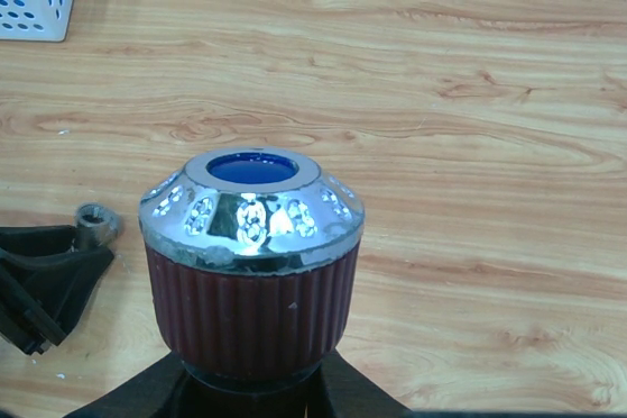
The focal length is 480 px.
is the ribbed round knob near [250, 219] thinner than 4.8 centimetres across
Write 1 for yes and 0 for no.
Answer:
1
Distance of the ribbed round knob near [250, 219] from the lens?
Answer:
Approximately 71 millimetres.
